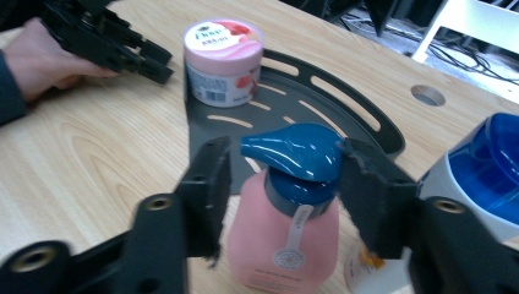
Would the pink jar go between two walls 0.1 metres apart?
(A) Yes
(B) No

A

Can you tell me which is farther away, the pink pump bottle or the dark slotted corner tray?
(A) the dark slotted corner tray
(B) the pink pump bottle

A

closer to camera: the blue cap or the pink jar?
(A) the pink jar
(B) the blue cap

B

